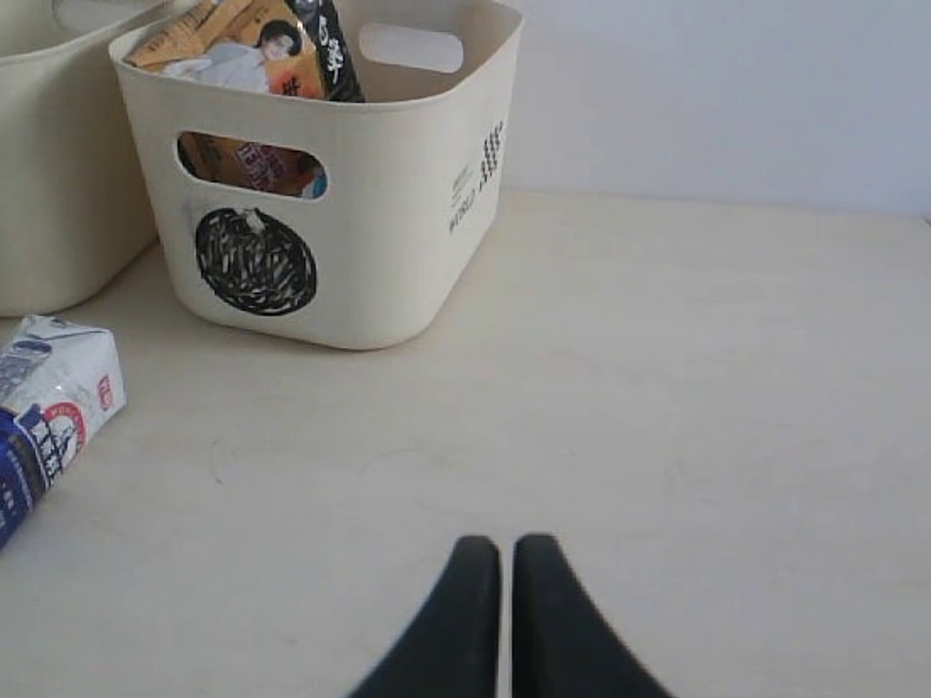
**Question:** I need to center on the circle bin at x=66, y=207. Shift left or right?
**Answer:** My answer: left.

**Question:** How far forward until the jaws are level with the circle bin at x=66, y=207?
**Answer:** About 35 centimetres.

